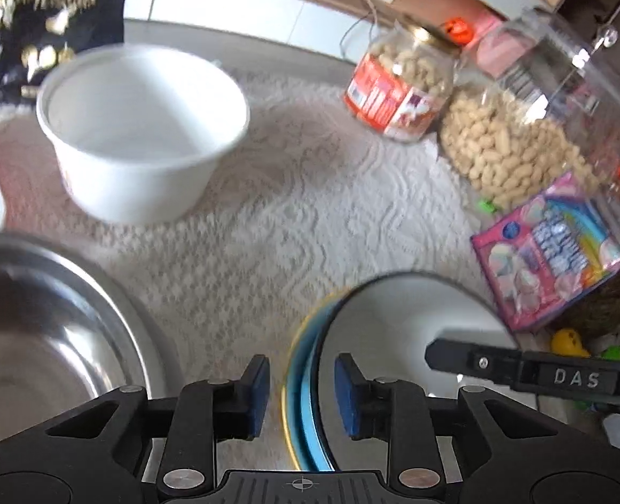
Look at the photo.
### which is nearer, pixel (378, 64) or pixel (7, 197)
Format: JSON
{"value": "pixel (7, 197)"}

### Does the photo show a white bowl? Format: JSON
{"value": true}

